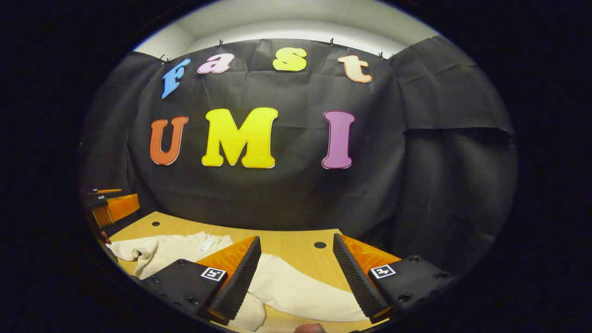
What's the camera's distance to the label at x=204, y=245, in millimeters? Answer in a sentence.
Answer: The label at x=204, y=245 sits 458 mm from the camera.
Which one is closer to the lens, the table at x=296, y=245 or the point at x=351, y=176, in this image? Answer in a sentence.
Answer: Of the table at x=296, y=245 and the point at x=351, y=176, the one in front from the camera's view is the table at x=296, y=245.
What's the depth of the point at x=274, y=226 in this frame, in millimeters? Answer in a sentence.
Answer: Seen from the camera, the point at x=274, y=226 lies at a depth of 708 mm.
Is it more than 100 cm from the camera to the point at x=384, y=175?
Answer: No
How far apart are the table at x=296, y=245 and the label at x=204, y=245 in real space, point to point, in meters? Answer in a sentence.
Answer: The real-world distance between the table at x=296, y=245 and the label at x=204, y=245 is approximately 0.396 m.
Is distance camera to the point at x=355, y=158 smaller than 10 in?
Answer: No
